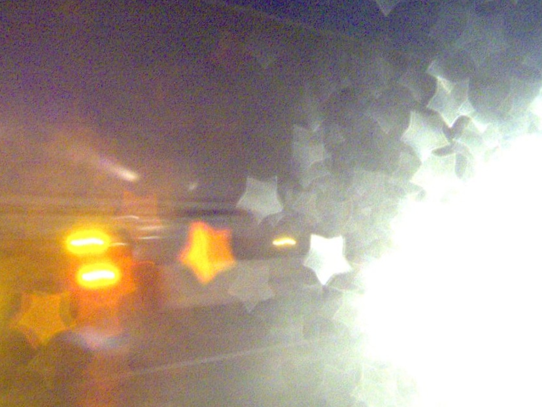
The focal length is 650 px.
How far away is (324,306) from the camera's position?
9473mm

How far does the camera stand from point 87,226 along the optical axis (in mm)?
6780

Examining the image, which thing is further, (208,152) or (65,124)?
(208,152)

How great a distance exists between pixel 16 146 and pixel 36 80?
669mm

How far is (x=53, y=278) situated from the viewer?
6484mm

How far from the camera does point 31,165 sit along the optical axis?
6.35m

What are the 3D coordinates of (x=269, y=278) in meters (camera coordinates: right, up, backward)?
(-0.02, -0.95, -8.55)

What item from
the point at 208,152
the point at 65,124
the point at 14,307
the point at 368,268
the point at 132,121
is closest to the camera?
the point at 14,307

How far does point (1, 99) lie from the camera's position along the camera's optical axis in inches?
242

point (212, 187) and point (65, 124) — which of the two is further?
point (212, 187)

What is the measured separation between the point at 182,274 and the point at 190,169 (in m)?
1.20

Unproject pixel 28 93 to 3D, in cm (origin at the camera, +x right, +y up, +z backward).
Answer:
(-240, 104, -634)

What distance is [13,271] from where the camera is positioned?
248 inches

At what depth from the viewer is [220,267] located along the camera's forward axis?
26.3ft

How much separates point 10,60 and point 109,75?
3.58 feet

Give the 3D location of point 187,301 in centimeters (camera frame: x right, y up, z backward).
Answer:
(-101, -114, -778)

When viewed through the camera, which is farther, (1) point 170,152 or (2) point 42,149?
(1) point 170,152

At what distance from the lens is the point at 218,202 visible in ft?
26.2

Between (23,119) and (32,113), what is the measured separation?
0.10 m

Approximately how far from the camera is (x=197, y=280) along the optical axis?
7777 mm

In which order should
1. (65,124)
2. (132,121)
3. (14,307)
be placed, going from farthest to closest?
1. (132,121)
2. (65,124)
3. (14,307)

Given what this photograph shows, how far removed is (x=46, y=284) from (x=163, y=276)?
4.66ft

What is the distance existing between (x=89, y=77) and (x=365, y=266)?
500 centimetres
